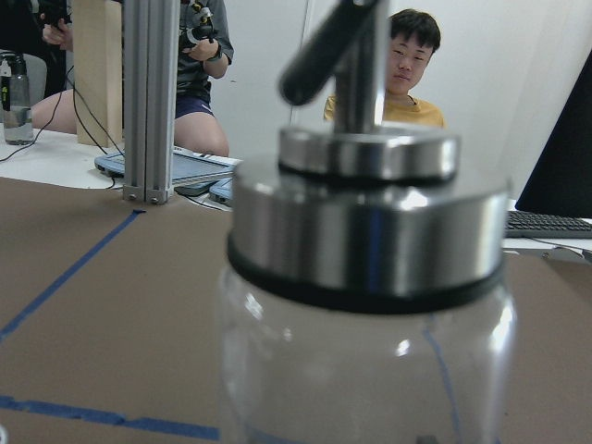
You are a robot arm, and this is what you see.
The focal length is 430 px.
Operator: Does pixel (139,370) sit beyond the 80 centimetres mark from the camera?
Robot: No.
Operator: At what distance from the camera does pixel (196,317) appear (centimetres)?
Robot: 40.7 centimetres.
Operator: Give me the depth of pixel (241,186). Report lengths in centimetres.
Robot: 34.7 centimetres.
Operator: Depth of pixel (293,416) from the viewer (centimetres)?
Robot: 23.5 centimetres.
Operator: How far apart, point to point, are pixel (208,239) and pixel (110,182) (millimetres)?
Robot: 534 millimetres.
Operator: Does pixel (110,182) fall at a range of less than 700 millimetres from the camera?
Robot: No.
